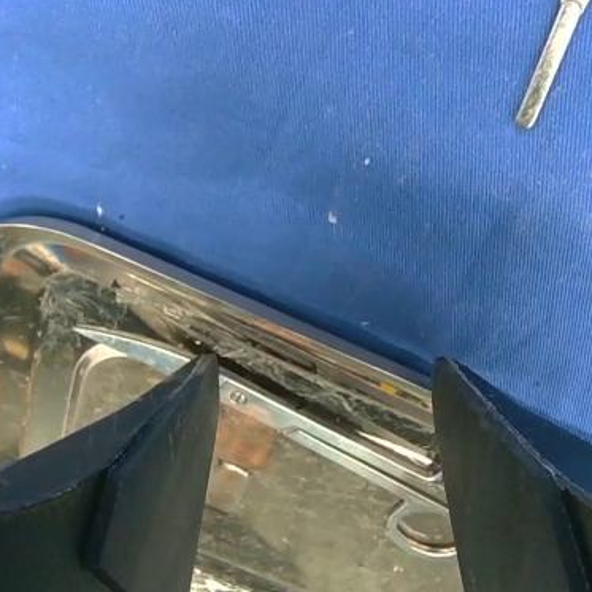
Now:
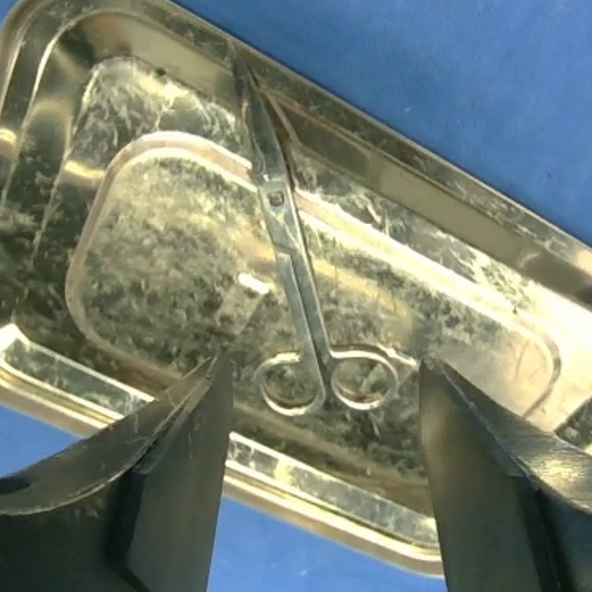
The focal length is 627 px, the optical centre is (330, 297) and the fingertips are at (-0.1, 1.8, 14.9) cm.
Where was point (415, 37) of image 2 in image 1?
[359, 259]
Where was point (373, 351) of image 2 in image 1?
[373, 531]
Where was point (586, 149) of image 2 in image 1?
[578, 363]
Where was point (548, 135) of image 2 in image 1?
[531, 349]
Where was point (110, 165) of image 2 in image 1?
[77, 365]
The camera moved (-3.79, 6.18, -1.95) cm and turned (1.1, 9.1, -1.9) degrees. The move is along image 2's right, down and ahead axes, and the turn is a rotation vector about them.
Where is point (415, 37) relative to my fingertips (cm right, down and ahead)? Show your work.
In image 1: (359, 259)
Lens distortion: small
With the camera's turn undone = (359, 259) rotated by (-1.1, -9.1, 1.9) degrees = (260, 270)
Shift in y = 270 - 37 = 233 px
Pixels from centre = 270 - 297 = -27 px
Depth = (focal length × move down - pixels from centre × move ahead) / shift = (627 × 6.18 - (-27) × (-1.95)) / 233 = (3874.86 - 52.65) / 233 = 3822.21 / 233 = 16.4 cm
Right of the camera = (x - centre x) × depth / focal length = (415 - 330) × 16.4 / 627 = 2.2 cm
Down from the camera = (y - centre y) × depth / focal length = (37 - 297) × 16.4 / 627 = -6.8 cm
From the fingertips = (right, down, depth) - fingertips = (2.2, -6.8, 16.4) - (-0.1, 1.8, 14.9) = (2.3, -8.6, 1.5) cm
Between the fingers? no
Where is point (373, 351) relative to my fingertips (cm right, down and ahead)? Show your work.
In image 1: (373, 531)
Lens distortion: small
With the camera's turn undone = (373, 531) rotated by (-1.1, -9.1, 1.9) degrees = (265, 545)
Shift in y = 545 - 351 = 194 px
Pixels from centre = 545 - 297 = 248 px
Depth = (focal length × move down - pixels from centre × move ahead) / shift = (627 × 6.18 - 248 × (-1.95)) / 194 = (3874.86 - (-483.6)) / 194 = 4358.46 / 194 = 22.5 cm
Right of the camera = (x - centre x) × depth / focal length = (373 - 330) × 22.5 / 627 = 1.5 cm
Down from the camera = (y - centre y) × depth / focal length = (351 - 297) × 22.5 / 627 = 1.9 cm
From the fingertips = (right, down, depth) - fingertips = (1.5, 1.9, 22.5) - (-0.1, 1.8, 14.9) = (1.6, 0.1, 7.6) cm
Between the fingers? no
